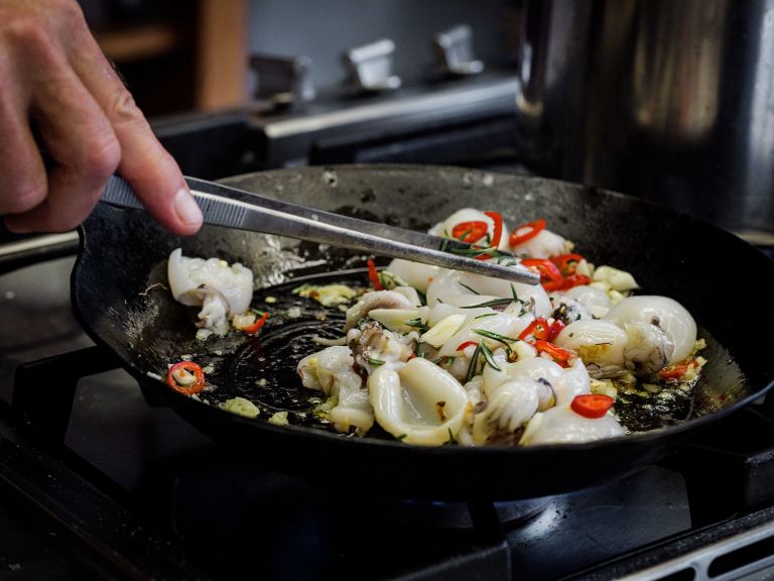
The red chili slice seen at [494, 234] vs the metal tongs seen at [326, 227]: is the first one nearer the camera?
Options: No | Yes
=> No
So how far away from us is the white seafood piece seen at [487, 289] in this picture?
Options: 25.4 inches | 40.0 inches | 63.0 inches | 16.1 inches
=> 25.4 inches
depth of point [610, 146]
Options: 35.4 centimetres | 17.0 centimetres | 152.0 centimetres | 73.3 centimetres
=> 73.3 centimetres
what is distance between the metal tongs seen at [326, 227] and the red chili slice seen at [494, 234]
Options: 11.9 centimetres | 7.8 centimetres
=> 11.9 centimetres
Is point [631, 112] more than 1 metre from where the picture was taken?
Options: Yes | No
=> No
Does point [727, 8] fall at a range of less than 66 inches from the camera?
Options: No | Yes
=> Yes
